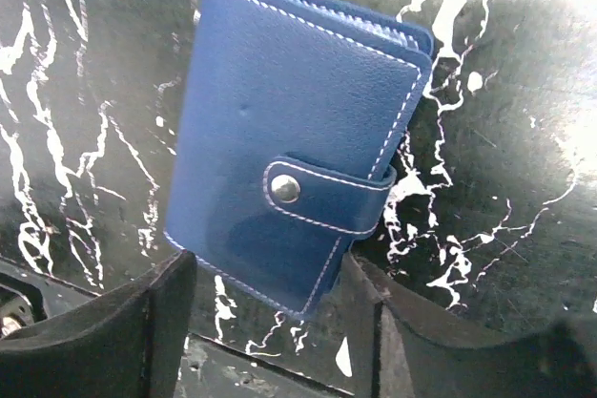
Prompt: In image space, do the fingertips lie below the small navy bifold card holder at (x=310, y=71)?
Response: yes

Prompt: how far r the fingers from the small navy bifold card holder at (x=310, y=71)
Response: 69 millimetres

